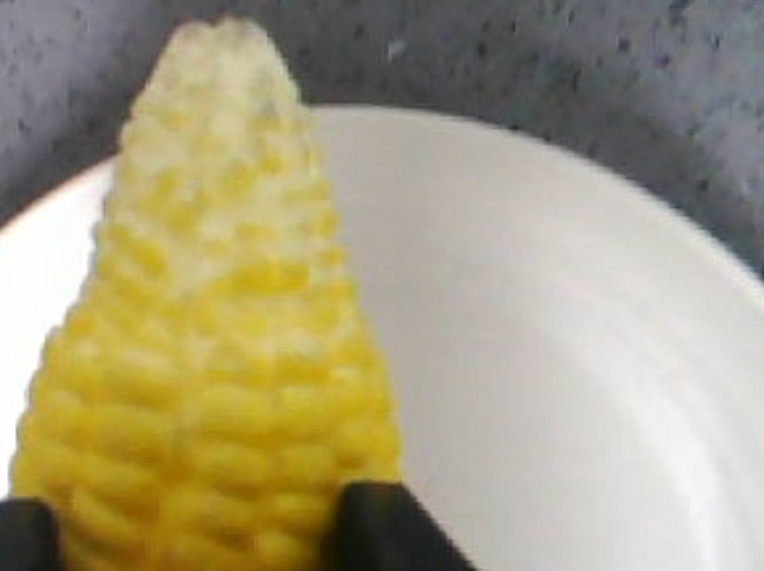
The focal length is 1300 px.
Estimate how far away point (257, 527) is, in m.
0.110
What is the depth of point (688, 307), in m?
0.218
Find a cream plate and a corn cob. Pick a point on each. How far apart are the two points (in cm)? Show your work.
Cream plate: pixel (638, 445), depth ≈ 23.0 cm
Corn cob: pixel (210, 387), depth ≈ 11.1 cm
Difference across the image ≈ 8.0 cm
Depth difference = 23.0 − 11.1 = 11.9 cm
Total distance = √(difference across the image² + depth difference²) = √(8.0² + 11.9²) = 14.3 cm
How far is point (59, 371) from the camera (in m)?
0.117
